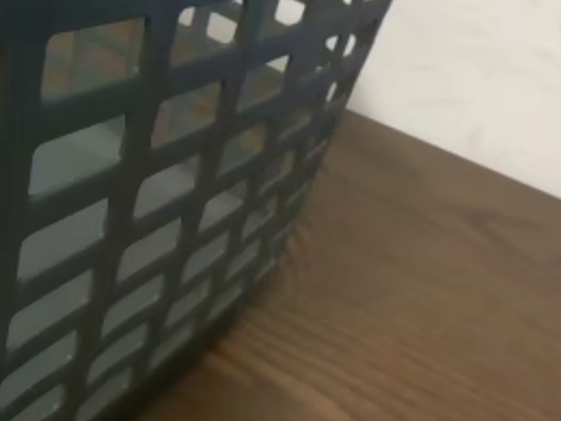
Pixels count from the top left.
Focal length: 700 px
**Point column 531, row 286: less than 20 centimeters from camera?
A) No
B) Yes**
A) No

